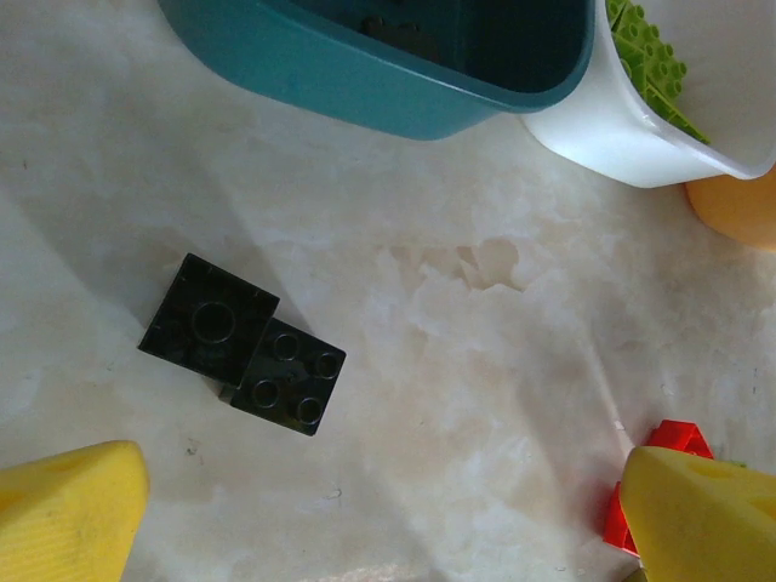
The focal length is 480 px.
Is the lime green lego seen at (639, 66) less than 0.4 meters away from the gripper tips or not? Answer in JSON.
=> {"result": true}
